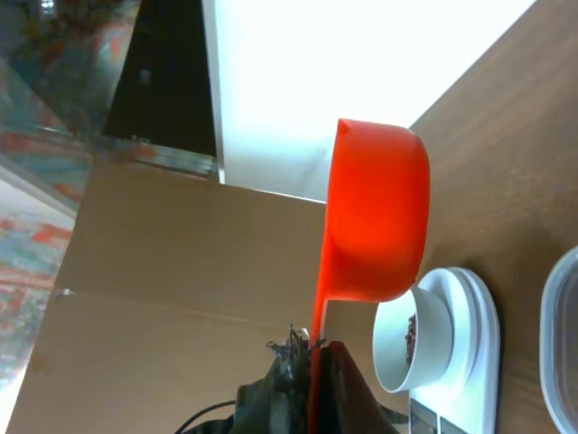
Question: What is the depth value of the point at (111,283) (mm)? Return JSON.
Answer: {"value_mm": 1153}

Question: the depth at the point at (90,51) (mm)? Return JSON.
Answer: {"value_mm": 2388}

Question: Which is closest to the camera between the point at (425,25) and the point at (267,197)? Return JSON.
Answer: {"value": "point at (425,25)"}

